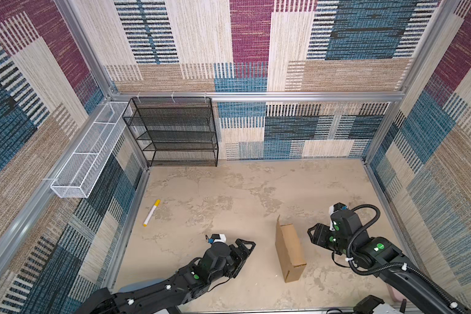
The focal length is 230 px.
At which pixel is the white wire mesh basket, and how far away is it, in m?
(79, 175), 0.718 m
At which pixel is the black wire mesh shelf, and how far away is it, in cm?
(171, 131), 112.6 cm
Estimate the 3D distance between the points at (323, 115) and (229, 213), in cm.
63.2
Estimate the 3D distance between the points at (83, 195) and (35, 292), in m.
0.28
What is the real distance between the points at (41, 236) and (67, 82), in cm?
47.8
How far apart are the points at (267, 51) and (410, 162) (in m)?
0.73
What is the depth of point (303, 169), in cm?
121.3
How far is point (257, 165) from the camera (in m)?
1.23
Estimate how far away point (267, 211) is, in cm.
103.8
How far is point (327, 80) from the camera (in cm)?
95.4
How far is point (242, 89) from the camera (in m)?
0.97
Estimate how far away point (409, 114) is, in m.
0.97
